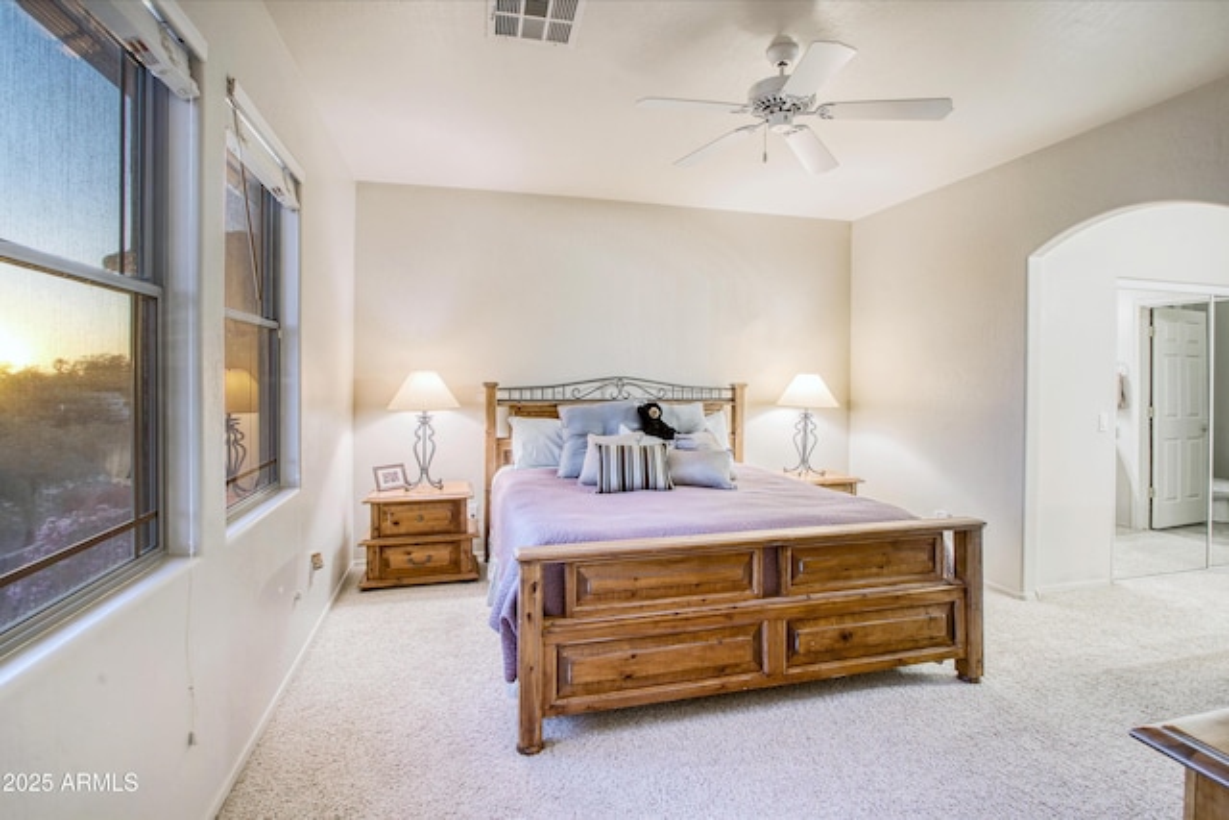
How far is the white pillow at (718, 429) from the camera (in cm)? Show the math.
Edge pixels: (717, 410), (725, 449)
Real size ≈ 29.9 cm
Apparent size = √((725 − 717)² + (449 − 410)²) = 40 px
Focal length ≈ 570 px
Distance from the camera = focal length × real size ÷ apparent size = 570 × 29.9 ÷ 40 = 426.1 cm
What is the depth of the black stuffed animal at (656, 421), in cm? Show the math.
Edge pixels: (645, 402), (669, 441)
Real size ≈ 31.0 cm
Apparent size = √((669 − 645)² + (441 − 402)²) = 46 px
Distance from the camera = focal length × real size ÷ apparent size = 570 × 31.0 ÷ 46 = 384.1 cm
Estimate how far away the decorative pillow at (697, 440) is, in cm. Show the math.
Edge pixels: (674, 442), (725, 443)
Real size ≈ 34.0 cm
Apparent size = √((725 − 674)² + (443 − 442)²) = 51 px
Distance from the camera = focal length × real size ÷ apparent size = 570 × 34.0 ÷ 51 = 380.0 cm
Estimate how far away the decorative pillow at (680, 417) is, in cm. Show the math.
Edge pixels: (663, 417), (705, 417)
Real size ≈ 29.6 cm
Apparent size = 705 − 663 = 42 px
Distance from the camera = focal length × real size ÷ apparent size = 570 × 29.6 ÷ 42 = 401.7 cm
